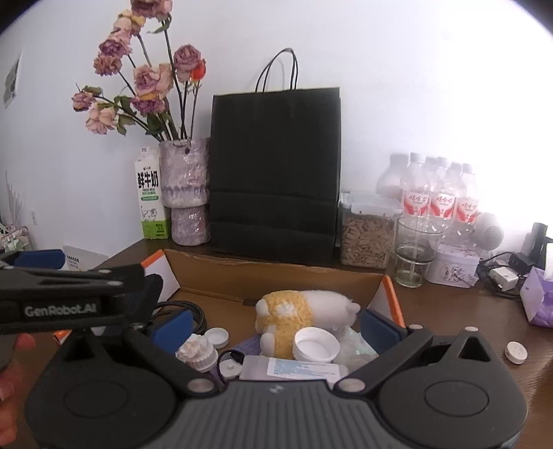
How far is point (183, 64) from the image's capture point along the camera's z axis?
34.2 centimetres

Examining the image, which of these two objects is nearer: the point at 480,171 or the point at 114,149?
the point at 480,171

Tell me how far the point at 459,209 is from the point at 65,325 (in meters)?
0.60

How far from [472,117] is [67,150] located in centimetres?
135.2

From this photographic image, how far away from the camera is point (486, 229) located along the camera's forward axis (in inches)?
16.30

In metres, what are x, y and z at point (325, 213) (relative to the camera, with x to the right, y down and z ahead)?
(0.086, -0.064, 0.450)

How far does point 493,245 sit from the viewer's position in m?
0.42

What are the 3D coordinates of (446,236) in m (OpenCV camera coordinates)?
(0.351, -0.027, 0.449)

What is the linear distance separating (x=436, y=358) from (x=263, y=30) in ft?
2.15

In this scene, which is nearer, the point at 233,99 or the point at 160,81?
the point at 160,81

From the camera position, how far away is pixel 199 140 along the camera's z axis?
484 millimetres

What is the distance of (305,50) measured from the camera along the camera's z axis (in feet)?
1.42

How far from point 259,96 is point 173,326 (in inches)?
17.76

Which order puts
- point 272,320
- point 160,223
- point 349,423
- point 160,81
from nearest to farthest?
1. point 349,423
2. point 272,320
3. point 160,81
4. point 160,223

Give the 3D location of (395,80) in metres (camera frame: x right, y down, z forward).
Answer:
(0.247, -0.355, 0.411)

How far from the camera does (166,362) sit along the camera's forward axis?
6.4cm

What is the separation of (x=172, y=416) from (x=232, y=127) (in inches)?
19.48

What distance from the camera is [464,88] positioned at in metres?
0.36

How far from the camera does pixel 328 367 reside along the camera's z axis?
0.609 ft

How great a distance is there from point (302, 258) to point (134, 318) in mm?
338

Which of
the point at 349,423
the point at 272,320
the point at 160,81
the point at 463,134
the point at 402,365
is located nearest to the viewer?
the point at 349,423

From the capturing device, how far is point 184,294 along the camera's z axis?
0.39m
